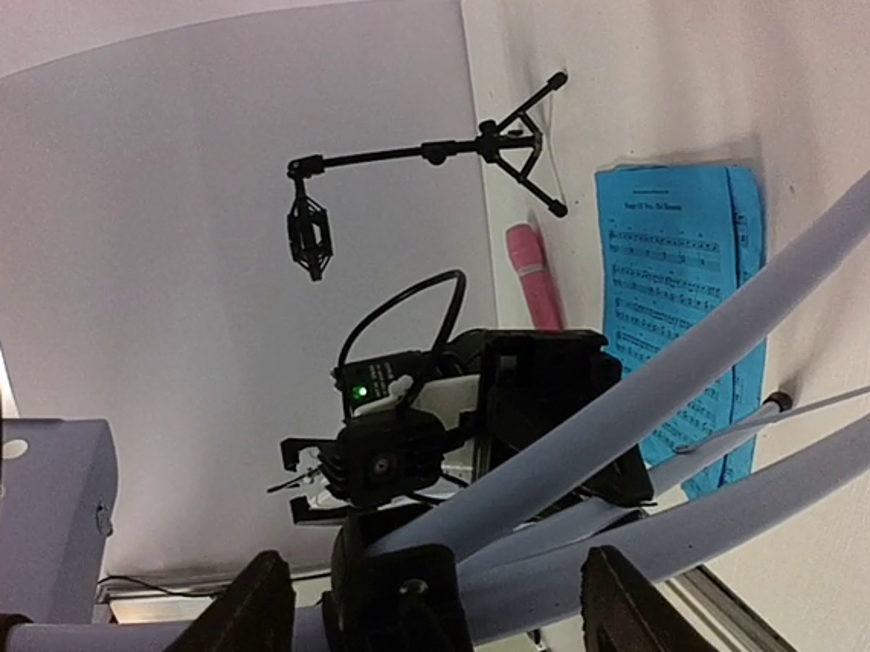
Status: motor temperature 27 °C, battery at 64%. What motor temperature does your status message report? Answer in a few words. 27 °C
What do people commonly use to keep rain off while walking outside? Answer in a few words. An umbrella or raincoat
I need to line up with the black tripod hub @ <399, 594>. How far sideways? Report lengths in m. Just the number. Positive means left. +0.008
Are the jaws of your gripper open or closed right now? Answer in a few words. They are open.
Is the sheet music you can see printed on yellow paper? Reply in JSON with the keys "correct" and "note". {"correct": false, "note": "The sheet music is on blue paper, not yellow."}
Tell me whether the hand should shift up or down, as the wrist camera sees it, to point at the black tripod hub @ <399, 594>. down
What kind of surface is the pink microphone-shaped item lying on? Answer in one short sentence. It is lying on a plain, whitish surface.
